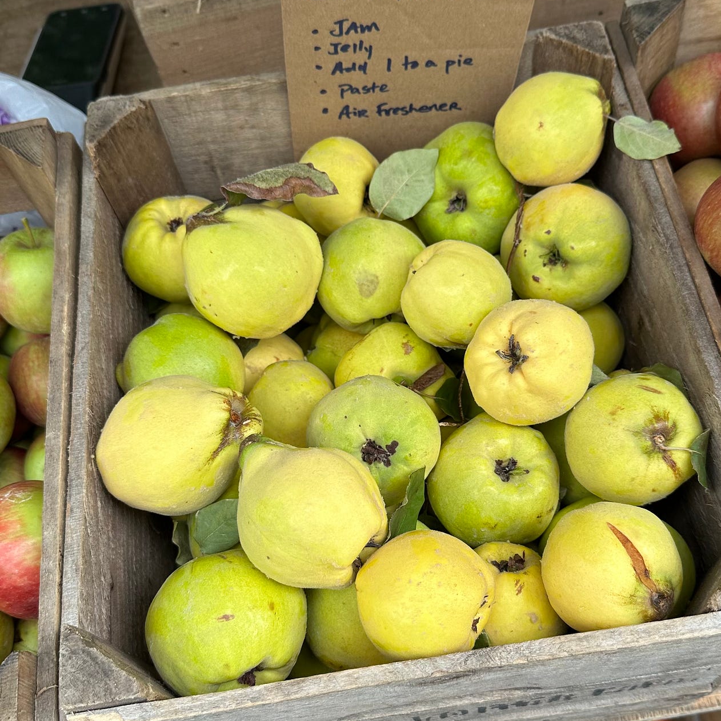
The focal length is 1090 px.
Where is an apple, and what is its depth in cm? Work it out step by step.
Position in the image: (695, 102)
Edge pixels: (677, 161), (708, 53)
Size in the image = √((708 − 677)² + (161 − 53)²) = 112 px
Physical size ≈ 7.7 cm
Depth = focal length × physical size / size in the image = 1090 × 7.7 / 112 = 74.9 cm
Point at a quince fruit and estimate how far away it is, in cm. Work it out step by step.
Position in the image: (173, 444)
Edge pixels: (102, 477), (249, 405)
Size in the image = √((249 − 102)² + (477 − 405)²) = 164 px
Physical size ≈ 9.0 cm
Depth = focal length × physical size / size in the image = 1090 × 9.0 / 164 = 59.8 cm
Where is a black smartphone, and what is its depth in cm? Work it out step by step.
Position in the image: (77, 53)
Edge pixels: (48, 91), (115, 3)
Size in the image = √((115 − 48)² + (91 − 3)²) = 111 px
Physical size ≈ 10.8 cm
Depth = focal length × physical size / size in the image = 1090 × 10.8 / 111 = 106.1 cm
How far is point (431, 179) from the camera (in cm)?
70.6
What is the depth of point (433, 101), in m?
0.75
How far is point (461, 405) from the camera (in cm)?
66.2
